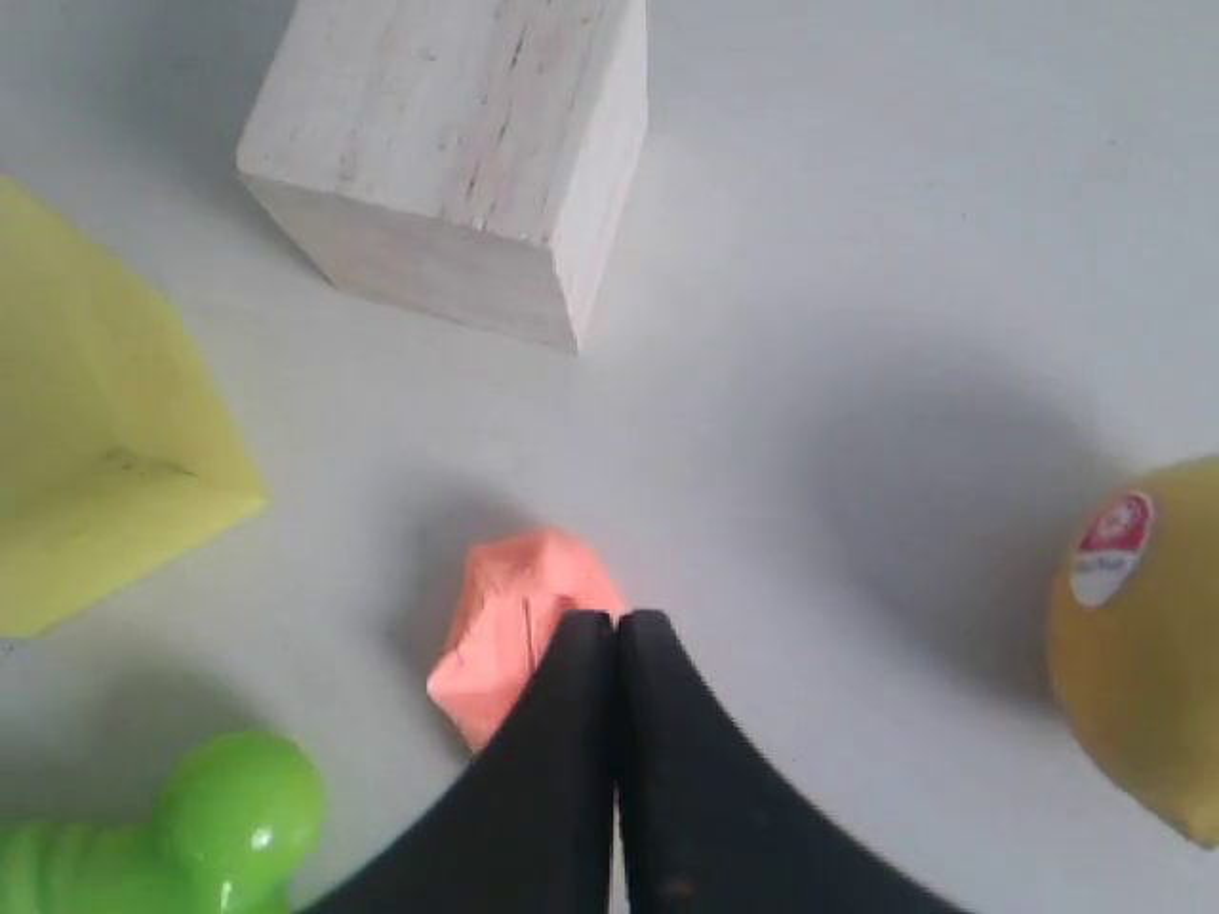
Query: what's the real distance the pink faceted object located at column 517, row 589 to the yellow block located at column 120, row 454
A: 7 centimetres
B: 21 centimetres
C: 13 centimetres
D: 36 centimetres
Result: A: 7 centimetres
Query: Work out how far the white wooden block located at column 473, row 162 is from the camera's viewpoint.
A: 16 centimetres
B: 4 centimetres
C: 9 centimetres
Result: A: 16 centimetres
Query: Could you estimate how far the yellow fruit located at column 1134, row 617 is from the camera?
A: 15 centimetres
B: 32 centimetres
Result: A: 15 centimetres
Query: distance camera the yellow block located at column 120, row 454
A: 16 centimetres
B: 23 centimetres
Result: A: 16 centimetres
